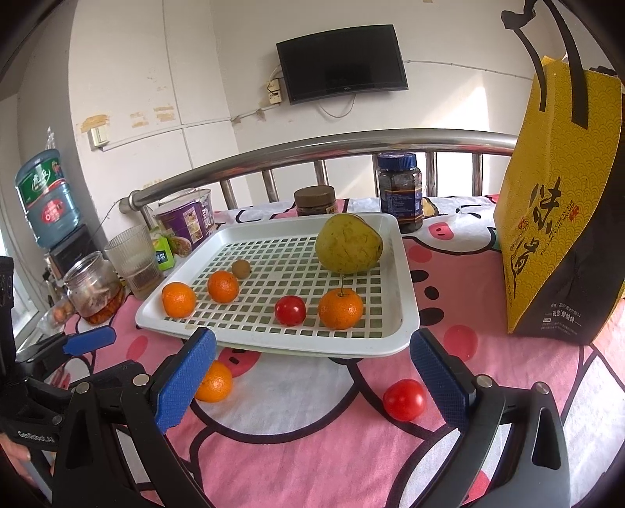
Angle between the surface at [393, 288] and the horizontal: 65 degrees
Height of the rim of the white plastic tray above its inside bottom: 3 cm
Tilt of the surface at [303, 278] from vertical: 88 degrees
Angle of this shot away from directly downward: 59 degrees
